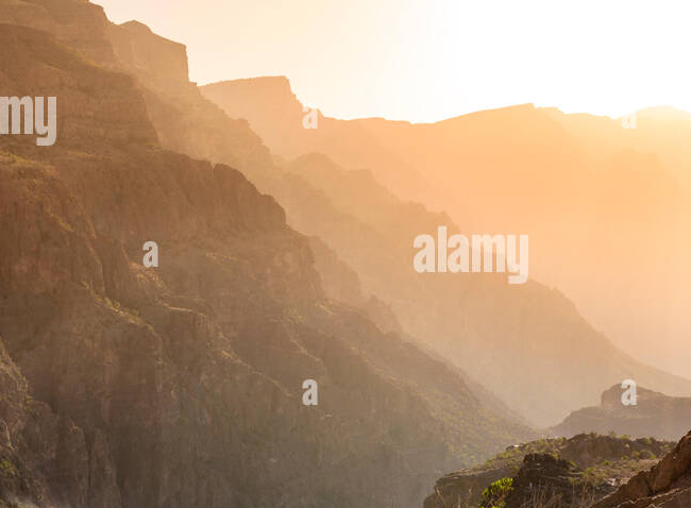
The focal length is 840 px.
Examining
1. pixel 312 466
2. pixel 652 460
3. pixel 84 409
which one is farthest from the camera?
pixel 312 466

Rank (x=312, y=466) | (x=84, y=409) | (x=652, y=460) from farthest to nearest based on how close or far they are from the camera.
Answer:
(x=312, y=466)
(x=84, y=409)
(x=652, y=460)

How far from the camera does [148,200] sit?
264 ft

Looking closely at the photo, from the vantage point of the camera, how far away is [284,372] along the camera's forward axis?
7703 cm

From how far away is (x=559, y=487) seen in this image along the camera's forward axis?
15.4 metres

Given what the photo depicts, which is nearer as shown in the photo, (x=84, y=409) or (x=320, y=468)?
(x=84, y=409)

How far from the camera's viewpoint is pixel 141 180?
8053 centimetres

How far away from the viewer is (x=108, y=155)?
82.2 m

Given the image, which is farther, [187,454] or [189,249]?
[189,249]

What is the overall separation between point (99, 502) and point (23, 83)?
4377 cm

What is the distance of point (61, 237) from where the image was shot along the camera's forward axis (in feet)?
210

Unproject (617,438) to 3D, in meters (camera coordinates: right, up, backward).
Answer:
(9.21, -6.27, -27.34)

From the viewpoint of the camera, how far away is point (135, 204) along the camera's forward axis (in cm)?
7890

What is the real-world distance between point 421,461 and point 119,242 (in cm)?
3290

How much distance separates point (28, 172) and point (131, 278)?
11051 millimetres

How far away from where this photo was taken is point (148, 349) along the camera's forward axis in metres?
65.4

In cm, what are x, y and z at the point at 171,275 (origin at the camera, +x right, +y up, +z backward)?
(-1534, -209, -7888)

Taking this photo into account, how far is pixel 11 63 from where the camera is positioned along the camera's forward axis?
86133 millimetres

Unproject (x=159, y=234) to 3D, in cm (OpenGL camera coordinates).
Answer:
(-1654, 165, -8011)

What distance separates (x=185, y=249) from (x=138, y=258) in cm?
697

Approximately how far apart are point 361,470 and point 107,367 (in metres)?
24.2

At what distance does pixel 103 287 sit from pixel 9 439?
62.1 ft

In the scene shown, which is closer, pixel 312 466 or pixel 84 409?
pixel 84 409
